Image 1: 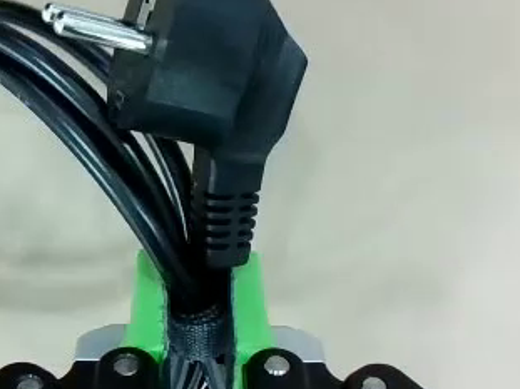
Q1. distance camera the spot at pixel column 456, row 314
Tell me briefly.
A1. Its depth is about 251 mm.

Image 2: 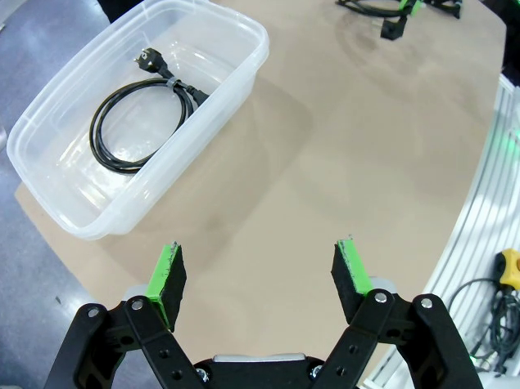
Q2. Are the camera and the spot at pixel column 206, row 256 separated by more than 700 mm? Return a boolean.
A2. False

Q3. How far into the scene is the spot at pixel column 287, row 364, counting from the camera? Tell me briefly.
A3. About 76 mm from the camera.

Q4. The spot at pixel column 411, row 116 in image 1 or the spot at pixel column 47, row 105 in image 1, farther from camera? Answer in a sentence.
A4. The spot at pixel column 411, row 116 in image 1 is the farther one.

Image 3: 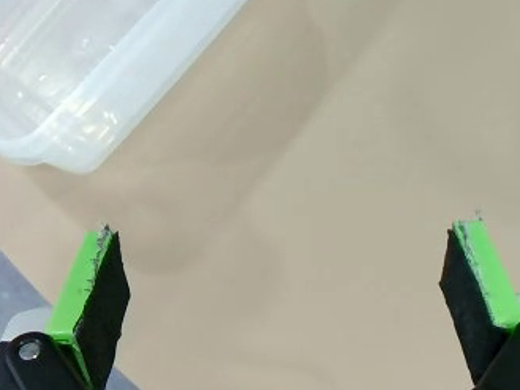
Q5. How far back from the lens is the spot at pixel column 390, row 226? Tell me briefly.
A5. It's about 413 mm away.

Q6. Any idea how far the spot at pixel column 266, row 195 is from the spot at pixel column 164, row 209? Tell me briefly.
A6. It comes to 79 mm.

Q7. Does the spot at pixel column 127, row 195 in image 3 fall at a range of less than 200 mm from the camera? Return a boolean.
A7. False

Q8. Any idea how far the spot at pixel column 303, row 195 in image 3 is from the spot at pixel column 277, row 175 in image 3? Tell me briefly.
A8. 25 mm or so.

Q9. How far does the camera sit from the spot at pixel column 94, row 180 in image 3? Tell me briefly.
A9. It's about 451 mm away.

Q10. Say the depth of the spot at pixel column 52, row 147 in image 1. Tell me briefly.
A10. 200 mm, roughly.

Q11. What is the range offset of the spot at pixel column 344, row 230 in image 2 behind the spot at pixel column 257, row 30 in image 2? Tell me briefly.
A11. Close to 51 mm.

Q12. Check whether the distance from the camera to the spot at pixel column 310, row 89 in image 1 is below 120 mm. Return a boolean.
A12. False

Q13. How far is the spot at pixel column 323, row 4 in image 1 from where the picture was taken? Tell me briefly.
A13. 185 mm from the camera.

